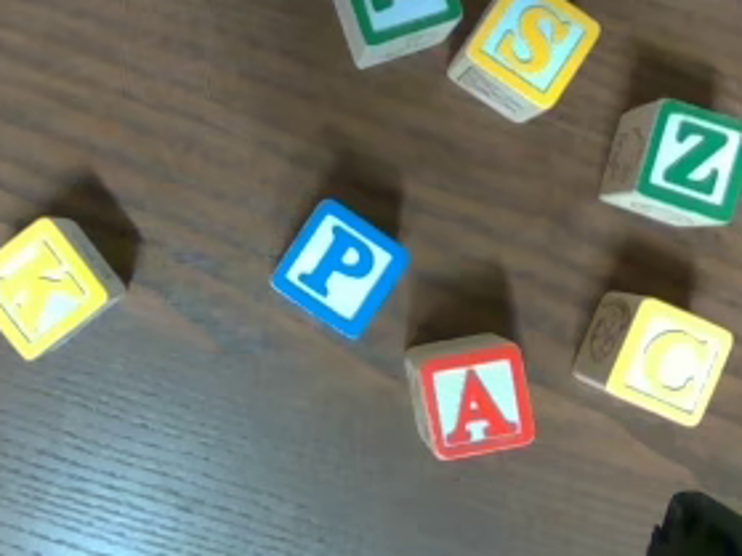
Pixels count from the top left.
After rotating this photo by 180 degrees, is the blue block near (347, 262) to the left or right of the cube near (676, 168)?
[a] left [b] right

b

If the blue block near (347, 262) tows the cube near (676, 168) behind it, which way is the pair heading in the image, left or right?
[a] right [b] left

b

